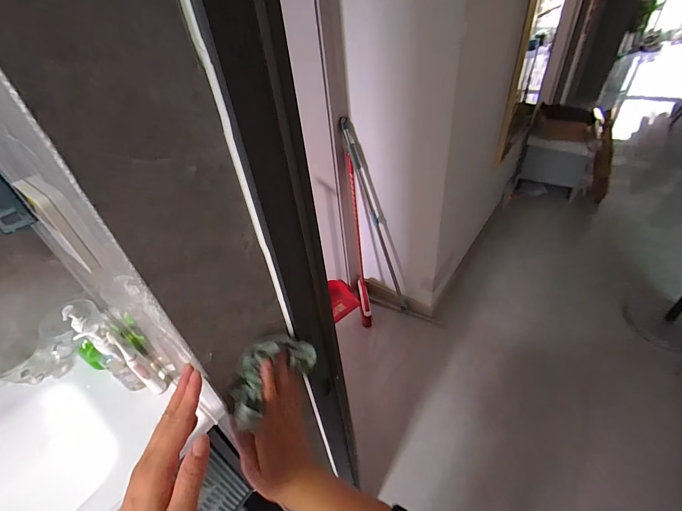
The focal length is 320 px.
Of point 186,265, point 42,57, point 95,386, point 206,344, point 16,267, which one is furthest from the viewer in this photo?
point 95,386

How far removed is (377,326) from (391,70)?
4.171 feet

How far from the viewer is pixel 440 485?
130.3 centimetres

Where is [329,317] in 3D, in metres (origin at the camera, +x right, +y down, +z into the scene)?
(-0.016, 0.084, 0.437)

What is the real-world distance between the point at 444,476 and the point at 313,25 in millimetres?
1799

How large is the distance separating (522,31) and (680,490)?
178.0 cm

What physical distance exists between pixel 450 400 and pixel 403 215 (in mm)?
892

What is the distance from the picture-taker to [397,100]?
3.966 ft

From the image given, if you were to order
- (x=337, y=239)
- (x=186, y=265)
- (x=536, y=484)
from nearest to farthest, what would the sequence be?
(x=186, y=265) < (x=536, y=484) < (x=337, y=239)

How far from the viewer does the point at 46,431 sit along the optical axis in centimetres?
75.9

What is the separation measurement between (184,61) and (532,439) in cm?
162.7

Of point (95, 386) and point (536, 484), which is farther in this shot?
point (536, 484)

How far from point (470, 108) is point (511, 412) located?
4.715 feet

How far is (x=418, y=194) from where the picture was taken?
137.5 cm

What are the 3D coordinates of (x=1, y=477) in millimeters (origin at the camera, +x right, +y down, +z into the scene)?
(-727, 475, 683)

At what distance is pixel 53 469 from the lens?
76.4 cm

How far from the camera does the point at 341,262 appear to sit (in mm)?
1825

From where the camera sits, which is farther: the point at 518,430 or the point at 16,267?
the point at 518,430

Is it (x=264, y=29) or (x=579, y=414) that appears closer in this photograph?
(x=264, y=29)

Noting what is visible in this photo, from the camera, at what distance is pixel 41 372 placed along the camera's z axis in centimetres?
70.0

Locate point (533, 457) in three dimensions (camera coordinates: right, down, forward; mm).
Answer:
(763, 799, 1264)

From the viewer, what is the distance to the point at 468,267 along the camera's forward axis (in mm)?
1932

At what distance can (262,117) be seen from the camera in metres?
0.266
